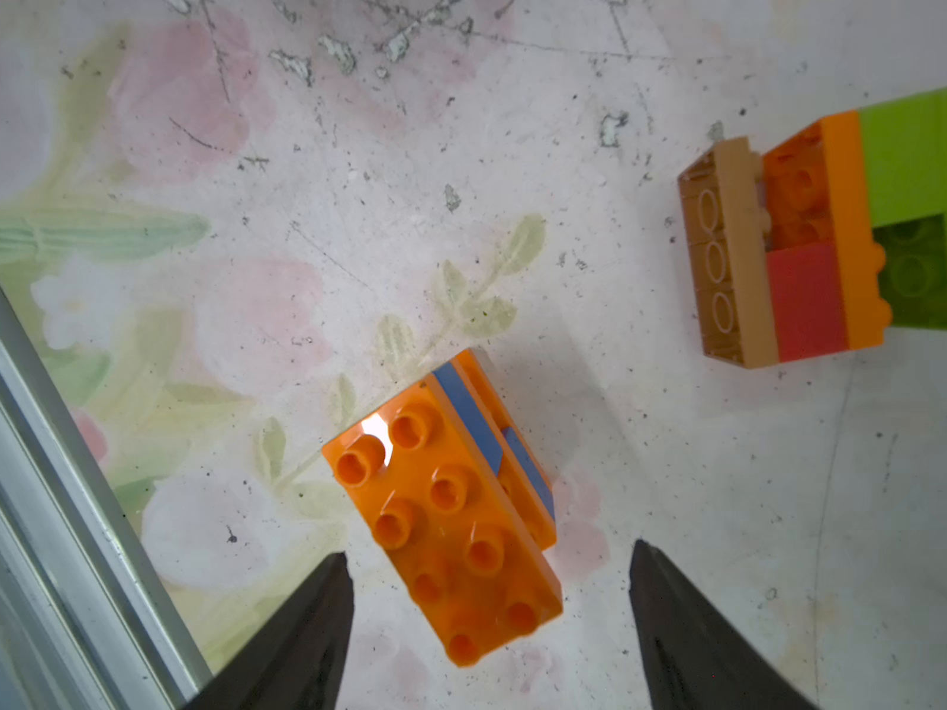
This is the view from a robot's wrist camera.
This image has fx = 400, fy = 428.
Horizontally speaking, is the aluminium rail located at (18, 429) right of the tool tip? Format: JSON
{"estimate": false}
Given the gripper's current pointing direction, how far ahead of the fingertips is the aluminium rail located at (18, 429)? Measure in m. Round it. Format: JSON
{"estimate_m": 0.09}
